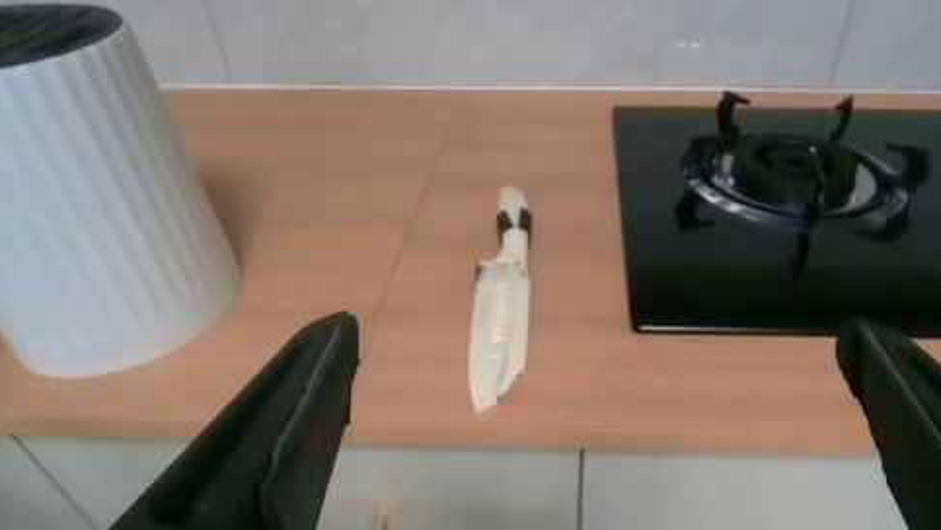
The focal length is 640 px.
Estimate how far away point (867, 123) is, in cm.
72.1
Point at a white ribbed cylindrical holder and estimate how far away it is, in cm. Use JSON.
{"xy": [78, 186], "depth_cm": 36.3}
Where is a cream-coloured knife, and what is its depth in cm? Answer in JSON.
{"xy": [497, 302], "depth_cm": 46.8}
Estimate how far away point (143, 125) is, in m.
0.39
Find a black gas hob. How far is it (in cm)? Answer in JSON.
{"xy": [871, 186], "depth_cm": 61.5}
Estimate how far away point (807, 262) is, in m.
0.53
